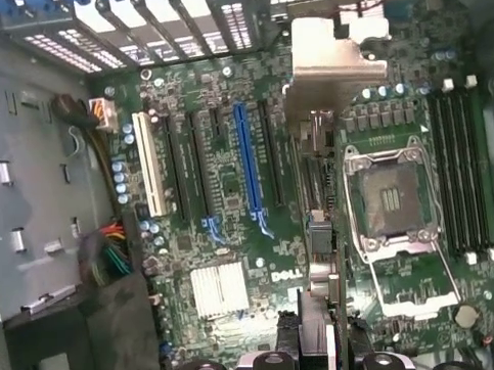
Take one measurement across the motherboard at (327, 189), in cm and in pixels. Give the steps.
True size ≈ 30.7 cm
Endpoints: (136, 216), (488, 167)
Size in pixels = √((488 − 136)² + (216 − 167)²) = 355 px
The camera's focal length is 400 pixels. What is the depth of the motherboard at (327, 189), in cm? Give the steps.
Depth = focal length × true size ÷ size in pixels = 400 × 30.7 ÷ 355 = 34.6 cm
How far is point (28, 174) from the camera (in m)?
0.24
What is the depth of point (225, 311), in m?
0.34
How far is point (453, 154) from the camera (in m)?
0.35
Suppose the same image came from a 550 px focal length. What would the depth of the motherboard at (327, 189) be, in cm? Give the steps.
Depth = focal length × true size ÷ size in pixels = 550 × 30.7 ÷ 355 = 47.6 cm
